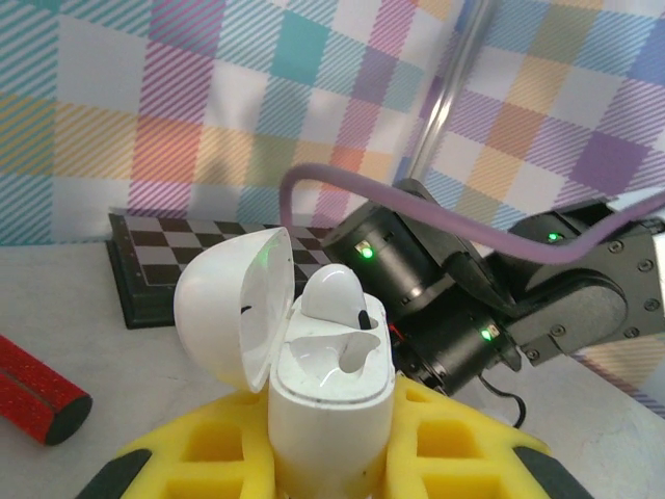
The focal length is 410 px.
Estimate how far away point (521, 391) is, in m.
0.531
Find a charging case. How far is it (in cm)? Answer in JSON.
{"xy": [326, 371], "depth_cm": 6.3}
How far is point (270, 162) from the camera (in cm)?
67.5
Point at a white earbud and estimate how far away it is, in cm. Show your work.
Position in the image: (334, 296)
Edge pixels: (306, 286), (365, 300)
Apparent size = √((365 − 306)² + (300 − 286)²) = 61 px
True size ≈ 1.2 cm
Depth = focal length × true size / apparent size = 410 × 1.2 / 61 = 8.1 cm
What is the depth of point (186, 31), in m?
0.495
